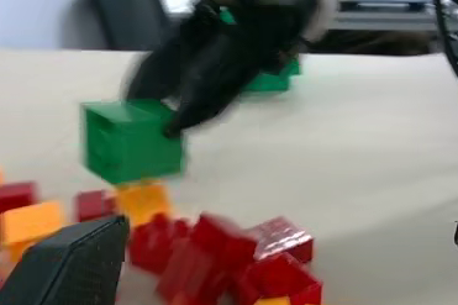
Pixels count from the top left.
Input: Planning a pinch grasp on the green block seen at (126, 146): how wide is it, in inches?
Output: 2.1 inches
